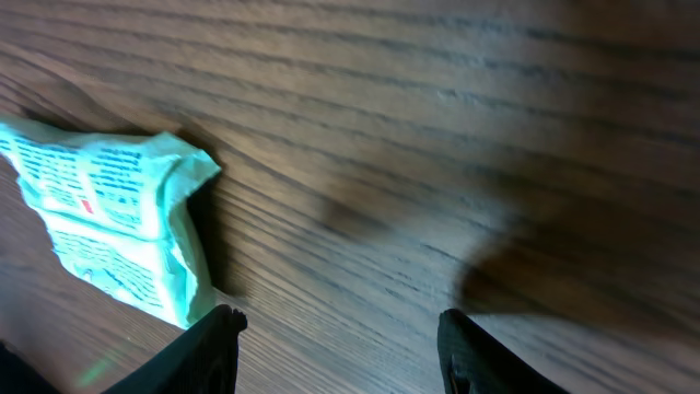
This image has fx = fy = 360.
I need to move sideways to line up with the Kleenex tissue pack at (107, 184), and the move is 7.5 centimeters to the left.
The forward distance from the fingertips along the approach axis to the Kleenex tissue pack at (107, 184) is 2.9 centimeters.
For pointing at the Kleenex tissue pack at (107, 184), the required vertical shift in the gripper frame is up.
